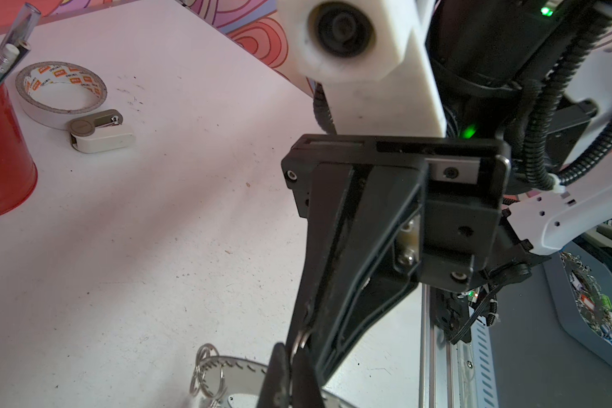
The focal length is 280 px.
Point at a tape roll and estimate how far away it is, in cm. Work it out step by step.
Pixel: (62, 92)
Endpoints: (24, 111), (89, 70)
Span in the image = √((89 − 24)² + (111 − 70)²) = 77 px
Physical span ≈ 9.3 cm
Distance = focal length × physical span ÷ span in the image = 280 × 9.3 ÷ 77 = 33.8 cm
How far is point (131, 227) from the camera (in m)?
0.31
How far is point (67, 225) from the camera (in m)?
0.29
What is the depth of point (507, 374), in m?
0.43
